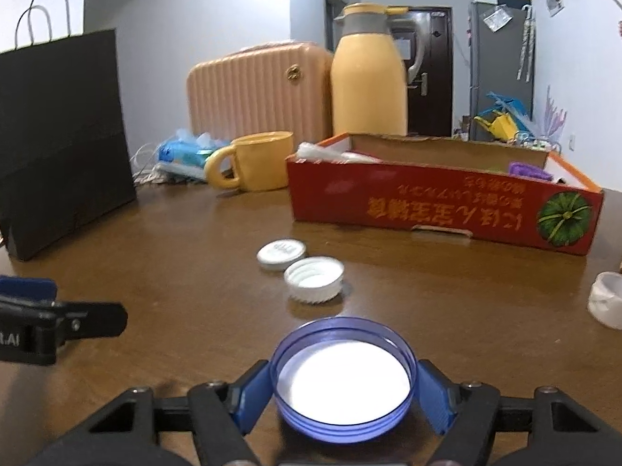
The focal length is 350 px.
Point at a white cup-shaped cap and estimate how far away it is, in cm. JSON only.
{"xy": [616, 299], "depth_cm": 19.5}
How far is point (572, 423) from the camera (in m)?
0.070
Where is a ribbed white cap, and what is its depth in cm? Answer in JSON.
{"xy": [313, 278], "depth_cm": 24.8}
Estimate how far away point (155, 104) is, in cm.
290.0
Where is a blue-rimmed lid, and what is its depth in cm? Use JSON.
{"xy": [343, 378], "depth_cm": 14.9}
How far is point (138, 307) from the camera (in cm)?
25.0
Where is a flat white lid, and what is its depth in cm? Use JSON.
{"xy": [280, 254], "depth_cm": 29.3}
